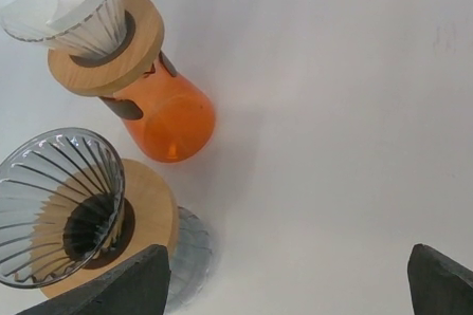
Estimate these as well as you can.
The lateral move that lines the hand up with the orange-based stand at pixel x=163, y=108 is 4.6 in to the left.
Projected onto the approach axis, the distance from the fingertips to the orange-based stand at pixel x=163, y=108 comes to 9.7 in.
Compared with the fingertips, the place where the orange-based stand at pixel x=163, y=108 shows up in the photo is higher.
